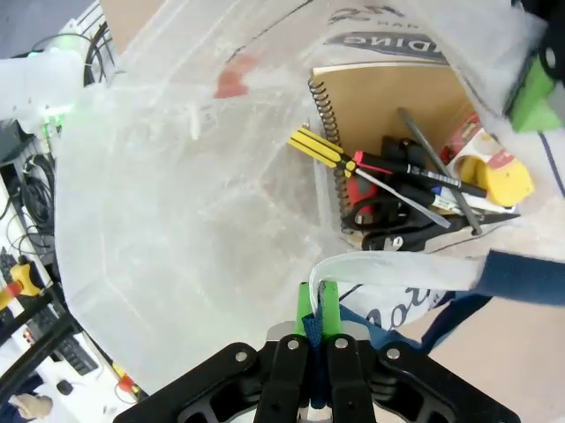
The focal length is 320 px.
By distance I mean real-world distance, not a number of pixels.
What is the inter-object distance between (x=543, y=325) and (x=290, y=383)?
509mm

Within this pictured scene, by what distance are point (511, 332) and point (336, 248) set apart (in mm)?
310

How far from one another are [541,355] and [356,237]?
0.413 m

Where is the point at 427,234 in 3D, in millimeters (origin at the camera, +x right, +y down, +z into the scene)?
(168, 20, 343)

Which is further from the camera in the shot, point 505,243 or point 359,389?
point 505,243

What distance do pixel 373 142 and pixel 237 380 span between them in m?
0.304

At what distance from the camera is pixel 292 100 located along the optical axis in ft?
1.049

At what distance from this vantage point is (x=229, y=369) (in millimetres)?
83

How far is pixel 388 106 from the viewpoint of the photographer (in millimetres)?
310

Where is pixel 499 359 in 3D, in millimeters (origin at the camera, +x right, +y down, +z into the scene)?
(341, 223, 383)

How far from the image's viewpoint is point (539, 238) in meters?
0.319

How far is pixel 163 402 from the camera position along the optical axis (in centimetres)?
6.9

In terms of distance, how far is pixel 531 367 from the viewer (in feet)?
1.252

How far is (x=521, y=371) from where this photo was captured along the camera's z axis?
386 mm

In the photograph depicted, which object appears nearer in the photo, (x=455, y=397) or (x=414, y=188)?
(x=455, y=397)

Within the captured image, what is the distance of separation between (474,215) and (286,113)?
0.247 metres

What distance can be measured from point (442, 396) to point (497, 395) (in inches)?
21.70

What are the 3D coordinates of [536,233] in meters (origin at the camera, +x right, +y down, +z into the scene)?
(0.329, 0.020, 0.319)

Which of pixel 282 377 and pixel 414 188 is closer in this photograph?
pixel 282 377

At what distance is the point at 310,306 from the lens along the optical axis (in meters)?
0.122

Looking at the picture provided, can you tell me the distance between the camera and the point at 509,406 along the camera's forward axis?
0.414m
